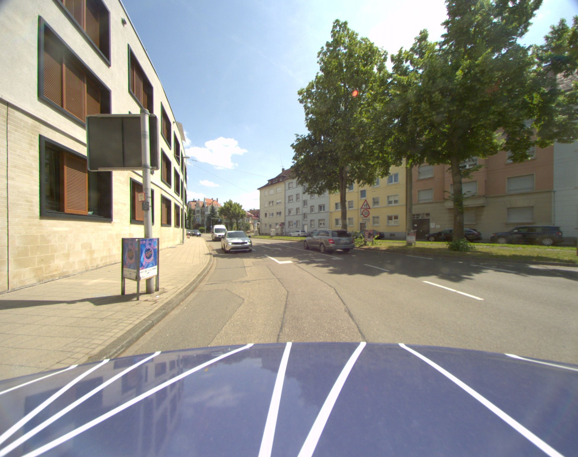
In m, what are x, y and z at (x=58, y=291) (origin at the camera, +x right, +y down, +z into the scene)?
(-5.79, 1.60, 5.48)

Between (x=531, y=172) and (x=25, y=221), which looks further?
(x=531, y=172)

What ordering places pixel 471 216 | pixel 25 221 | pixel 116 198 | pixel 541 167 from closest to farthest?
1. pixel 25 221
2. pixel 116 198
3. pixel 541 167
4. pixel 471 216

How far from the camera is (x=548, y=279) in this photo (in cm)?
609

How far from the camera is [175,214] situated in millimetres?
20103

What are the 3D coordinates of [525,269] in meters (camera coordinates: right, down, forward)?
(8.20, 1.42, 7.52)

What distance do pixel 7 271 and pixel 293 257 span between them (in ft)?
33.3

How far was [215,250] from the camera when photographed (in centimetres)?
1692

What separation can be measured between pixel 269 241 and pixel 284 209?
27281 mm

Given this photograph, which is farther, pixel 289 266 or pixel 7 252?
pixel 289 266

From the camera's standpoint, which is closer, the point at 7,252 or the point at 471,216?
the point at 7,252

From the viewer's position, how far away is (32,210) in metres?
5.42

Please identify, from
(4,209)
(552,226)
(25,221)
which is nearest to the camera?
(4,209)

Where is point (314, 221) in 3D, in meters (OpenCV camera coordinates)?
(5.37, -1.42, 45.44)

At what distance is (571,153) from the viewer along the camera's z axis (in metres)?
19.2

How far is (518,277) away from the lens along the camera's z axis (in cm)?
647

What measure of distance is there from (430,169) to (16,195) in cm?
3438

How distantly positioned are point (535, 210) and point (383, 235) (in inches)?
550

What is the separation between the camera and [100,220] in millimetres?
8248

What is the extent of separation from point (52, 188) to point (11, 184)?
153 cm

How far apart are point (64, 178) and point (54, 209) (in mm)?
964

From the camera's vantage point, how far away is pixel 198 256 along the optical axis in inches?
493

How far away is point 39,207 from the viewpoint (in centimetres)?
554
